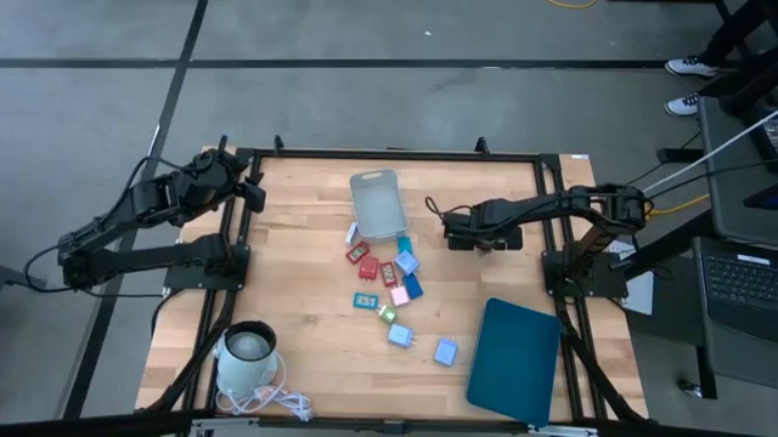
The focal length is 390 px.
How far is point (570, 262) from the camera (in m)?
0.902
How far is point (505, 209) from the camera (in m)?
0.811
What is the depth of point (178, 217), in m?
0.719
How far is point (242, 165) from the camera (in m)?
0.870
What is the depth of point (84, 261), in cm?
72.6
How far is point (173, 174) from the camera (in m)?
0.697
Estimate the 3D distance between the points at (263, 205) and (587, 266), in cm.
73.8
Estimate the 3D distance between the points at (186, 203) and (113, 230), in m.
0.132
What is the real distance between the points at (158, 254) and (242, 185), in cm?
26.2
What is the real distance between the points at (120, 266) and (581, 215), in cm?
92.3
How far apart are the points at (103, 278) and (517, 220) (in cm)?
85.6
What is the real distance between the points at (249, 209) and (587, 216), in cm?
65.9
